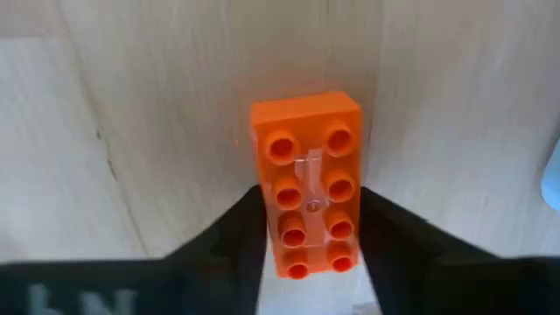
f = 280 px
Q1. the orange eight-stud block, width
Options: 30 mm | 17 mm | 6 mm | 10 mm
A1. 30 mm

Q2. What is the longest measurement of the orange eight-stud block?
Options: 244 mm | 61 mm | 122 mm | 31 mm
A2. 61 mm

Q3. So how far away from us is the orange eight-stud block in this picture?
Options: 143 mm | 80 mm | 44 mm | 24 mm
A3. 80 mm

